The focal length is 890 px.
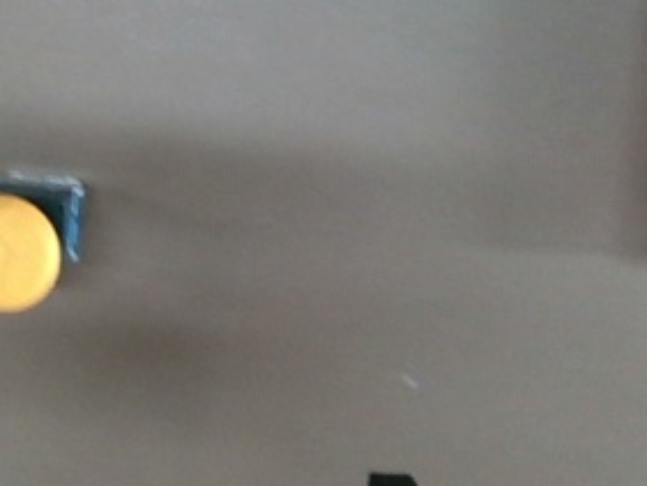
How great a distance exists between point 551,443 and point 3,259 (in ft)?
0.827

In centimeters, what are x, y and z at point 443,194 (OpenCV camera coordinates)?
(4.8, -2.1, 38.0)

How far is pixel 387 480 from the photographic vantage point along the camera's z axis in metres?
0.150

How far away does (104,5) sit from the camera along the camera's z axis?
342 millimetres

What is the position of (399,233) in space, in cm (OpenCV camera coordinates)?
(3.0, -0.4, 38.1)

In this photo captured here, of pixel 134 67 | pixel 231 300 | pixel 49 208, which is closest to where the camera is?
pixel 49 208

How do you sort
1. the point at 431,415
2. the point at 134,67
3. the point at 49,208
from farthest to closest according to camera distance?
the point at 431,415 > the point at 134,67 > the point at 49,208

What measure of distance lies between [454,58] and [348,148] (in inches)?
2.18

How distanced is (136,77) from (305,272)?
107 millimetres

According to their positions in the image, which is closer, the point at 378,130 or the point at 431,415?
the point at 378,130

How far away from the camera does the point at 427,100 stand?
37.0 cm

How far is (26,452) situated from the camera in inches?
15.01

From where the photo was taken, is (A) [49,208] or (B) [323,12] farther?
(B) [323,12]

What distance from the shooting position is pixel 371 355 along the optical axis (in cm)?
39.2

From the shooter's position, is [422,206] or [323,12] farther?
[422,206]

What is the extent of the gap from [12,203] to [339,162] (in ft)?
0.462

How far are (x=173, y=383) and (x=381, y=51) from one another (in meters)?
0.164

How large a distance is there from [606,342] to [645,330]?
0.017 meters

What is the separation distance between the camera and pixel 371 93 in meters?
0.366

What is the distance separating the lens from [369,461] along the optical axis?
1.324 feet

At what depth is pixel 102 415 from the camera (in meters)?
0.382

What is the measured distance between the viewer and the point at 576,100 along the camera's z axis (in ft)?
1.242

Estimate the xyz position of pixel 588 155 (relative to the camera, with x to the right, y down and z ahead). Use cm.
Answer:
(10.6, -3.7, 38.5)
